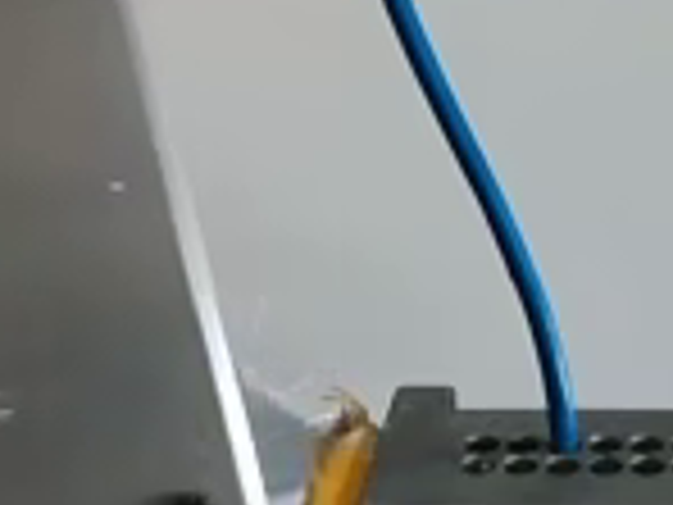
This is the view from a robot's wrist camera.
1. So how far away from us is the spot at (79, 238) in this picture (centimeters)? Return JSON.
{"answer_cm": 32.6}
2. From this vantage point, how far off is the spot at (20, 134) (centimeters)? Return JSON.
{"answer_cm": 32.3}
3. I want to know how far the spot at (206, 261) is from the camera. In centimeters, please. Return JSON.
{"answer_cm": 33.8}
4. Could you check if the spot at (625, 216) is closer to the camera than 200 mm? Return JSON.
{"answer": false}
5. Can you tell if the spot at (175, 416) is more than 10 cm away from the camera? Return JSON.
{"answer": true}
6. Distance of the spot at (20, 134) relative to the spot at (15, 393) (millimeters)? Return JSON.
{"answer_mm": 58}
